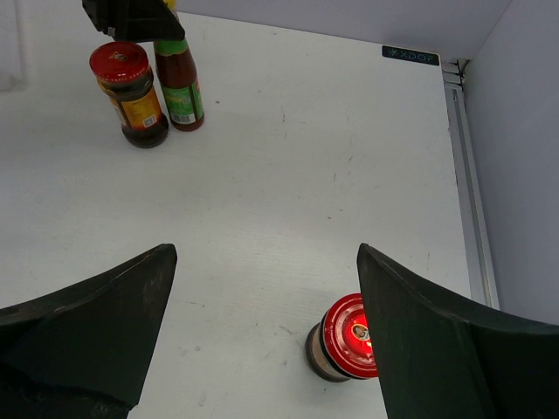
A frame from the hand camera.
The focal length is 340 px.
**need width of the bottle at pixel (175, 65)
Give it in inches.**
1.9

**If you measured straight from the red-lidded jar at pixel (338, 346) to the bottle at pixel (175, 65) with a ruler, what would you get? Give it in inches.**
14.6

**How far is the red-lidded jar at pixel (338, 346) from me, looking through this camera? Give it in inches.**
10.6

